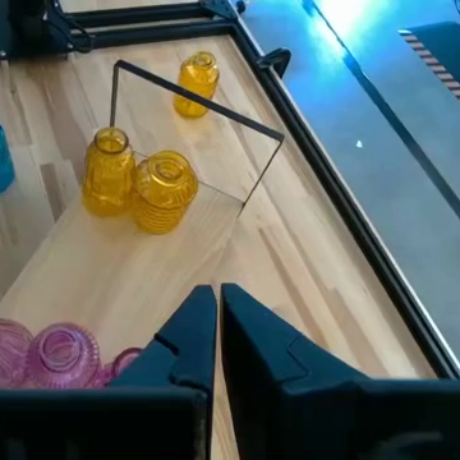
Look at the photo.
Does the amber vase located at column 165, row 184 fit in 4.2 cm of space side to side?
No
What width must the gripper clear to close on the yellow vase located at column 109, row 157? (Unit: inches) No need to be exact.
About 2 in across.
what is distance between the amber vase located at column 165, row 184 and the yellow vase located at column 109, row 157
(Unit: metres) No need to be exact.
roughly 0.06 m
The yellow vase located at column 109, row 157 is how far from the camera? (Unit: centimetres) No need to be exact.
It's roughly 43 cm from the lens.
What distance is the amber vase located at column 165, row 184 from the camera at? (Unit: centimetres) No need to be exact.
44 cm.
